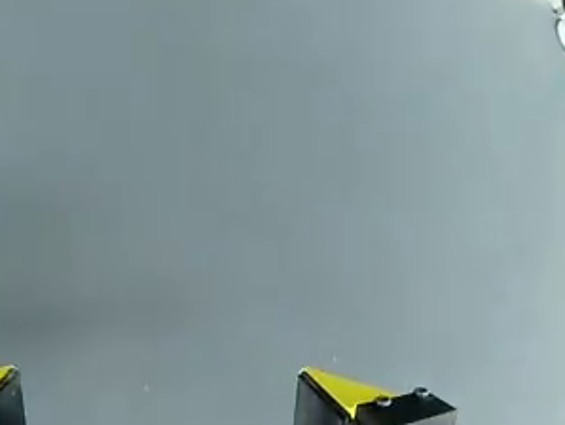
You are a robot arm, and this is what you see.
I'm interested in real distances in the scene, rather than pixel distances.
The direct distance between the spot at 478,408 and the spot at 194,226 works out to thirty-eight centimetres.
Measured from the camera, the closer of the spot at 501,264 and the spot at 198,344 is the spot at 198,344.
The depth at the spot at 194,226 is twenty-eight centimetres.
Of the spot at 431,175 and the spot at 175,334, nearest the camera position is the spot at 175,334.
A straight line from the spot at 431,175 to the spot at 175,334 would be twenty-seven centimetres long.
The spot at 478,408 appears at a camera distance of thirty-nine centimetres.
